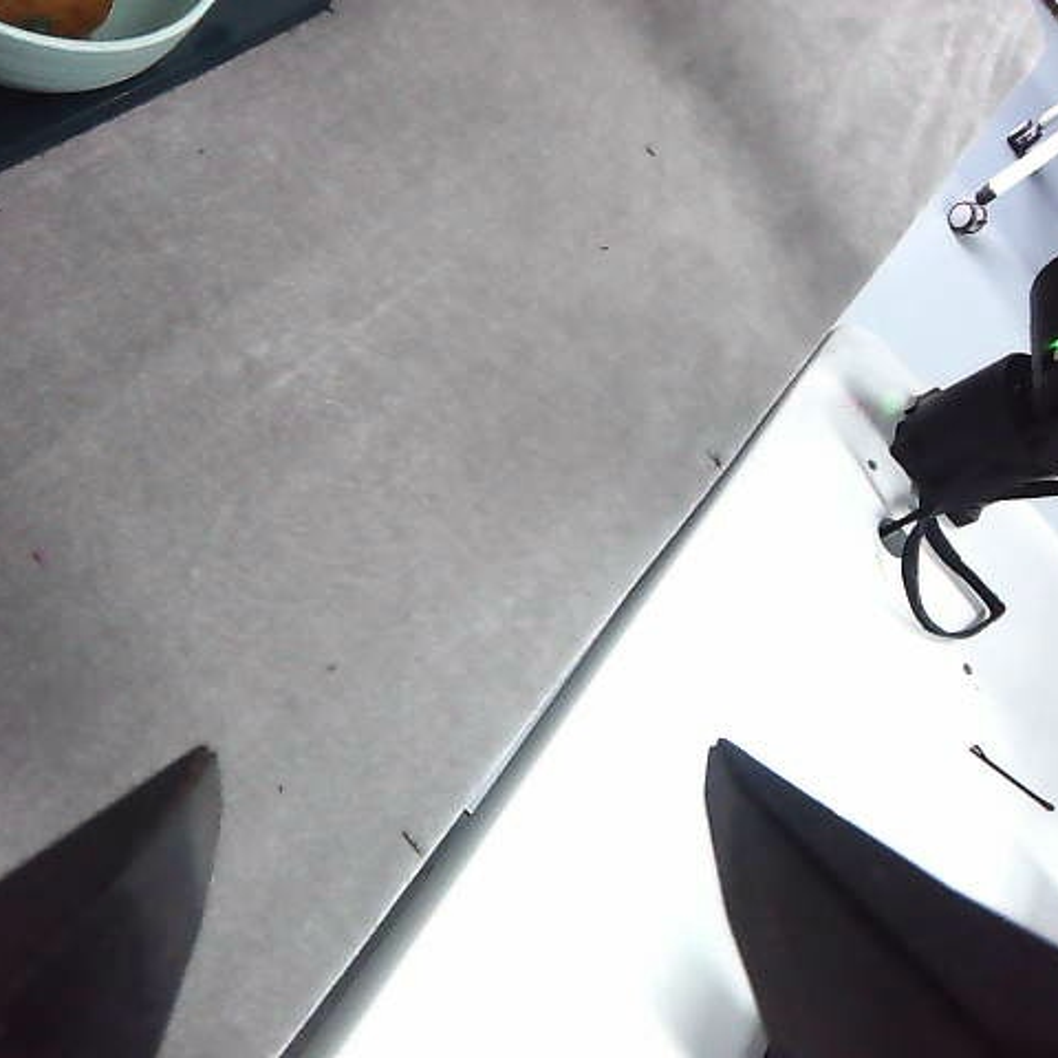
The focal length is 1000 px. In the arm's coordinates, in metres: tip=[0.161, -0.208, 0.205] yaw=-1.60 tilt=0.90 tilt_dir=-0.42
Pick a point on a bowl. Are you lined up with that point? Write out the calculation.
Bowl: pixel (34, 45)
Going straight down, the gripper lands at: (175, 909)
Offset right in the picture ≈ -0.080 m
Offset up in the picture ≈ 0.222 m
Picture right, in the arm's axes = (cos(yaw), sin(yaw)) = (cos(-1.60), sin(-1.60)) = (-0.029, -1.000)
Picture up, in the arm's axes = (-sin(yaw), cos(yaw)) = (1.000, -0.029)
Move = offset right × picture right + offset up × picture up = -0.080 × (-0.029, -1.000) + 0.222 × (1.000, -0.029) = (0.224, 0.074) m
Target = tip + move = (0.161, -0.208) + (0.224, 0.074) = (0.385, -0.134) m
Length of the move = √(0.224² + 0.074²) = 0.236 m
Lined up (within 0.02 m)? 0.236 ≥ 0.02, so no
